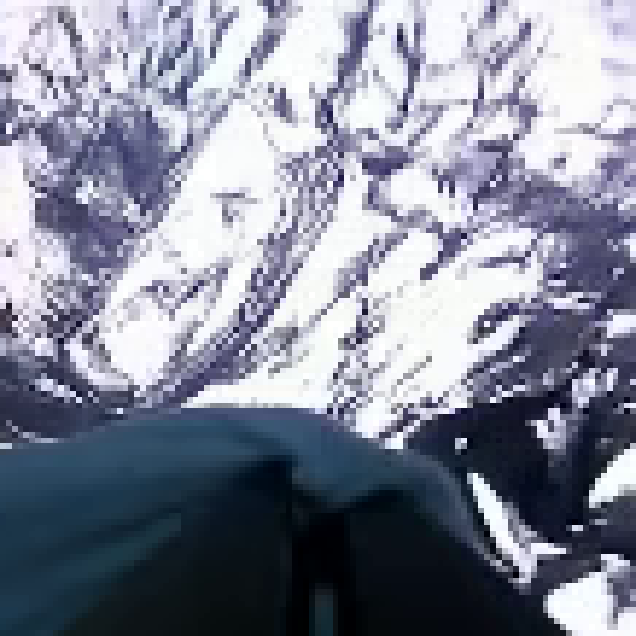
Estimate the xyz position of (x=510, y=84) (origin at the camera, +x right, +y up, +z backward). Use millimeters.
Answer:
(70, 85, -489)

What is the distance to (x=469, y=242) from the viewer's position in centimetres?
47.2

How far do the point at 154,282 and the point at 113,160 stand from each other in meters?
0.050

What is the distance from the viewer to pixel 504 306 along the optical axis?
470mm

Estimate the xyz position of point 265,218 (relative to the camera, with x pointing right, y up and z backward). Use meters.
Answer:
(-0.019, 0.036, -0.491)

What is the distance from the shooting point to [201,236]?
1.616ft

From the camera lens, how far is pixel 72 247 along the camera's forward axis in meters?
0.499

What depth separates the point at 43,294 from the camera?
498 mm

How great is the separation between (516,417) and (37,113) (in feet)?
0.710

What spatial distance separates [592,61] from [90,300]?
20.2cm

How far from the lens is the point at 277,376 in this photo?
479 millimetres

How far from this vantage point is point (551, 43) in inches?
19.20

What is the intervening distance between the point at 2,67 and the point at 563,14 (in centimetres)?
21.5

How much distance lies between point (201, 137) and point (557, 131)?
5.16 inches

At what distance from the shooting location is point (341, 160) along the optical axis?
0.486 metres

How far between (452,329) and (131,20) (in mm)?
175

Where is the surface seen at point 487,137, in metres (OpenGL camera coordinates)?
(0.060, 0.065, -0.479)

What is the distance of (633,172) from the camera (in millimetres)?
477
